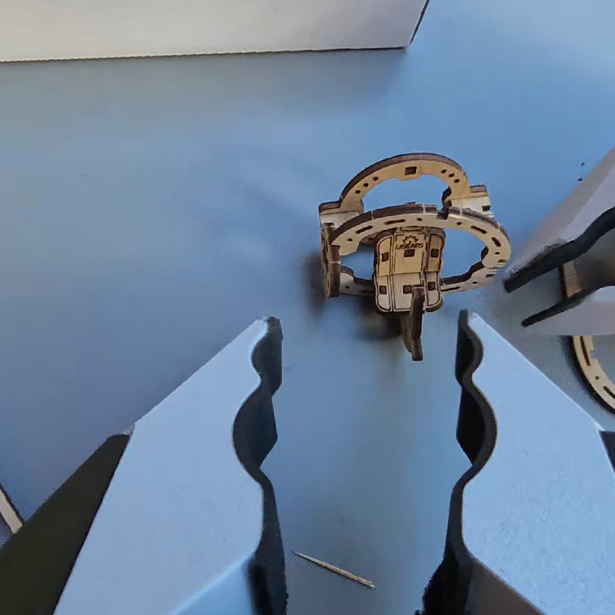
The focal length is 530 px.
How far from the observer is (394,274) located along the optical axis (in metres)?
0.153

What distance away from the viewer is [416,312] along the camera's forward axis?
15.7 cm

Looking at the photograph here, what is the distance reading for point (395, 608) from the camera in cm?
14.3

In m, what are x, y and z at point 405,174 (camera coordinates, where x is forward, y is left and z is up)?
(0.145, -0.029, 0.034)

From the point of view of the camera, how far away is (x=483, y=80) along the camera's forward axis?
0.218 meters

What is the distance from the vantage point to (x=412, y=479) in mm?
157

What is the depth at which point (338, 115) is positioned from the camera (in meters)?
0.201

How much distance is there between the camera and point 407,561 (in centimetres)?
14.8

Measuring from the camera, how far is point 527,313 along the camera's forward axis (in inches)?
7.24

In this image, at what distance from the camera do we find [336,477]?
6.10 inches

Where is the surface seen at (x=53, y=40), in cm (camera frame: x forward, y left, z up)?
(18.2, 7.3, 7.8)

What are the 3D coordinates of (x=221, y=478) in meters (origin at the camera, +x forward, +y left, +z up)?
(0.083, 0.012, -0.028)
